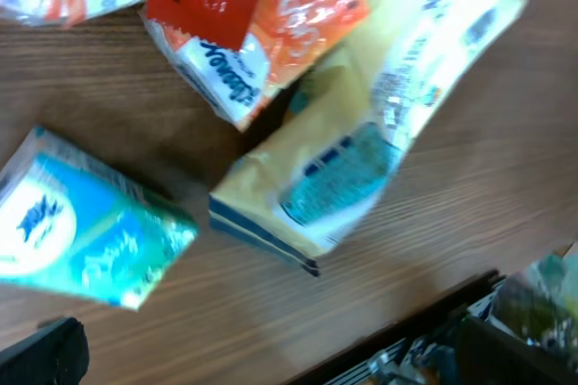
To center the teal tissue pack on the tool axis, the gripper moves 2.7 inches to the left and 0.2 inches up.
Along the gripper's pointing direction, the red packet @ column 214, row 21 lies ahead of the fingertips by 2.1 inches.
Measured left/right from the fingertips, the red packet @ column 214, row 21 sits 0.6 inches to the left.
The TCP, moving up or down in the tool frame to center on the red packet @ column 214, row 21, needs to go 2.9 inches up.
